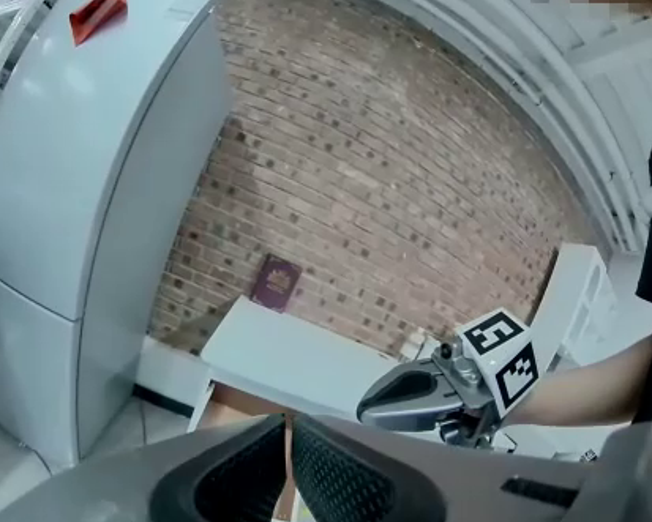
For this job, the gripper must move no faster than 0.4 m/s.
### Which of these is closer to the viewer: the spot at x=98, y=276 or the spot at x=371, y=128? Tell me briefly.
Closer: the spot at x=98, y=276

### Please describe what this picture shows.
A wide-angle view of a room with a brick-patterned surface, white furniture, a small booklet, and a person's arm near a second gripper with black-and-white markers.

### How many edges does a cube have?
Twelve edges.

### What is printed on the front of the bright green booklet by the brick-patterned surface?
The booklet is maroon, not green.

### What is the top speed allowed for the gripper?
The top speed allowed is 0.4 m/s.

### Compared to the drawer at pixel x=239, y=409, how much farther from the lens is the spot at x=174, y=268? Tell me briefly.
Just about 13.5 inches.

### Depth reading at the spot at x=142, y=163? Tell me briefly.
That's 18.1 inches.

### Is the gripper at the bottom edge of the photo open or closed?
It is closed, or very nearly so.

